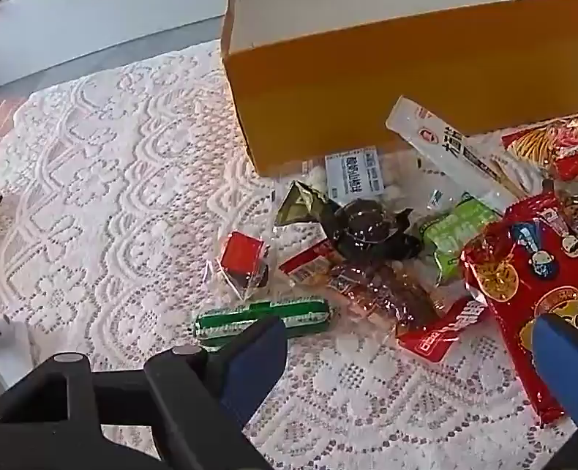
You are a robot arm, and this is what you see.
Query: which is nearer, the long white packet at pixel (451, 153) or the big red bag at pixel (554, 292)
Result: The big red bag is nearer the lens.
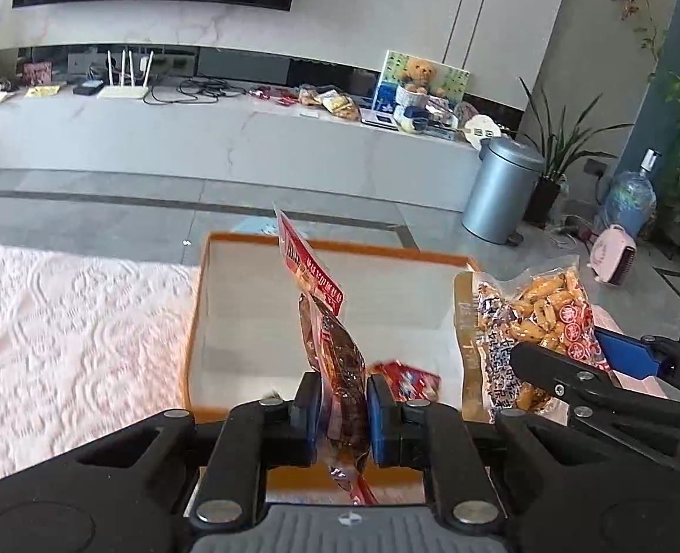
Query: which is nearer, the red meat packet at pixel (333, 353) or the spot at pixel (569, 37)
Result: The red meat packet at pixel (333, 353) is nearer the lens.
